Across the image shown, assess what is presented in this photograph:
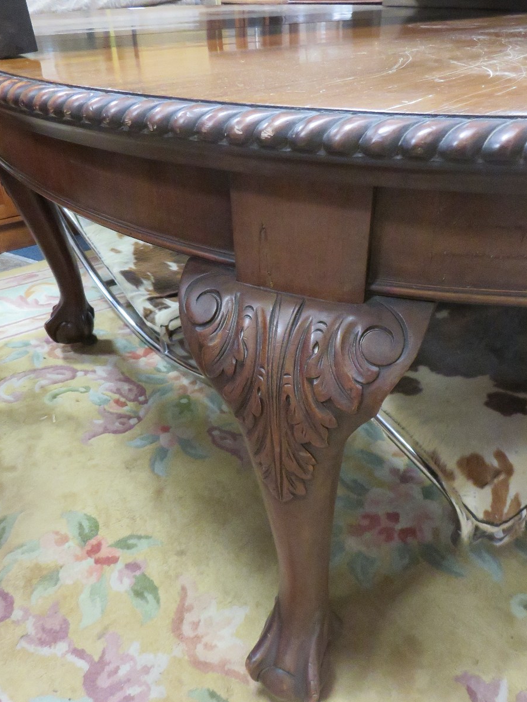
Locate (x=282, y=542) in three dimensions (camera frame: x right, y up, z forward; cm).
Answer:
(1, -15, 43)

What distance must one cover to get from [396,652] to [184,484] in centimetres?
34

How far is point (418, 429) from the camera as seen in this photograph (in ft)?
1.55

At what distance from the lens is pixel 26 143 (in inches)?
16.7

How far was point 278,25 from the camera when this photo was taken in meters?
0.69

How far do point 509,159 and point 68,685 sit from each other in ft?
1.93

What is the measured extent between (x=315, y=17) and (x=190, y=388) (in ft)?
2.03

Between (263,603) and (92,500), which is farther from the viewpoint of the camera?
(92,500)

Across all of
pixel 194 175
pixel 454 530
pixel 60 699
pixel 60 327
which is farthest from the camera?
pixel 60 327

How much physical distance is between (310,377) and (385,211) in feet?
0.33

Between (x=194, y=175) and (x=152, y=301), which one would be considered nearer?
(x=194, y=175)

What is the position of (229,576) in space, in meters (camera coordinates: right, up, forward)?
(-0.04, -0.26, 0.64)

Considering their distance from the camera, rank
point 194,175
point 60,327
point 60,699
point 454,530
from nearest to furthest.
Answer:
point 194,175 → point 60,699 → point 454,530 → point 60,327

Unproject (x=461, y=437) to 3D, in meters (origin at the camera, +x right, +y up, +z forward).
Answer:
(0.17, -0.07, 0.46)

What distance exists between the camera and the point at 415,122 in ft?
0.76

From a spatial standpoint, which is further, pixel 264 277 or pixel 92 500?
pixel 92 500

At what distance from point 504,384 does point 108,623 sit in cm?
47

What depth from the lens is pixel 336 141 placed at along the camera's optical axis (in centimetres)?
24

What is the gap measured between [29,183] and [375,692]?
559mm

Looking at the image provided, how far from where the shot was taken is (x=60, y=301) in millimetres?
1042

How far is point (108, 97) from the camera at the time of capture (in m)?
0.30

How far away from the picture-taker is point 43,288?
1.36 meters

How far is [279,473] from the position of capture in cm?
38
